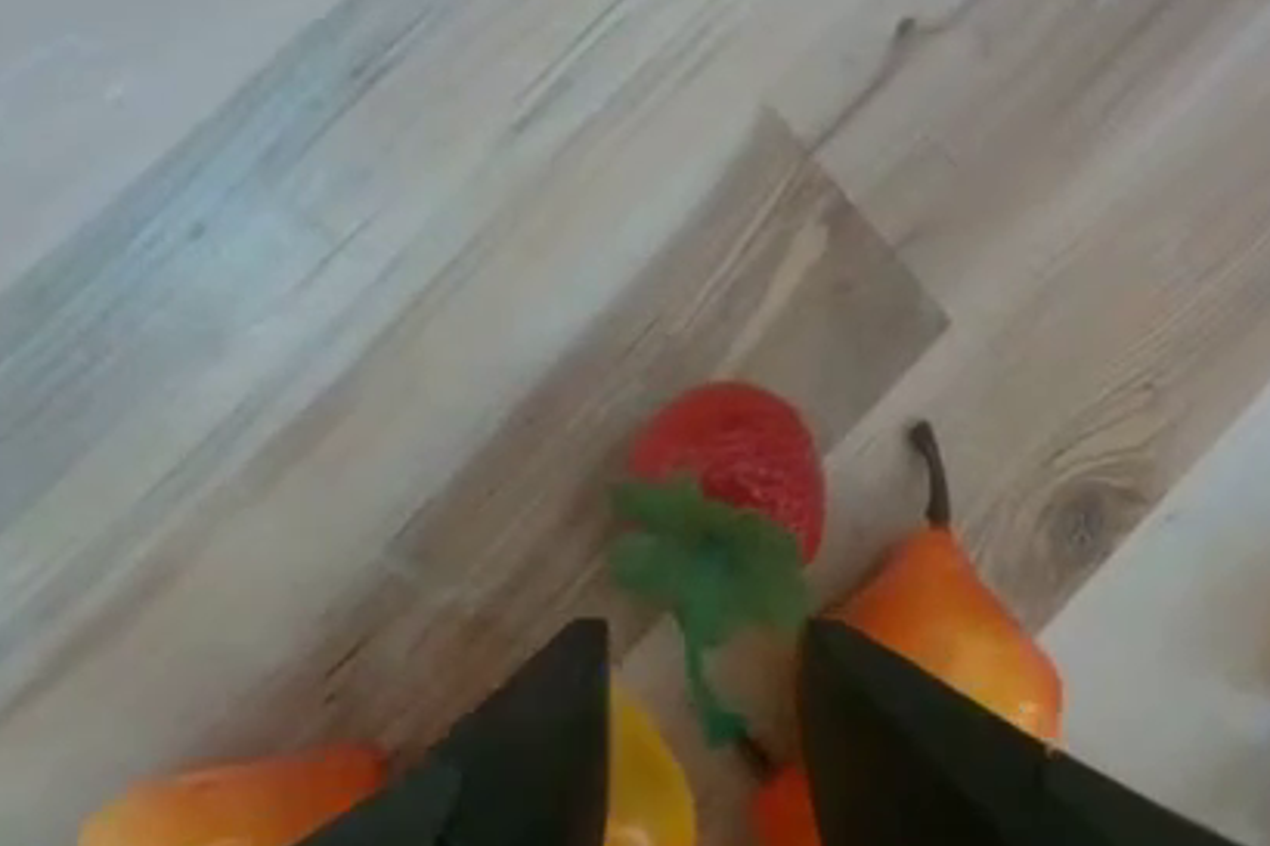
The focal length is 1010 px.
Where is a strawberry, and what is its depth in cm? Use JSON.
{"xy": [723, 469], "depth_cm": 12.4}
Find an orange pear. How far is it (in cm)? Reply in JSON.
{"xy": [952, 618], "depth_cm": 12.5}
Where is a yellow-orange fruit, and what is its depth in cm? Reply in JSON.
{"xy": [661, 794], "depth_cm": 11.9}
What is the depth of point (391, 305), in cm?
13.2
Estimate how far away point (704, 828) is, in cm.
14.3
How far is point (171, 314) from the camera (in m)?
0.13
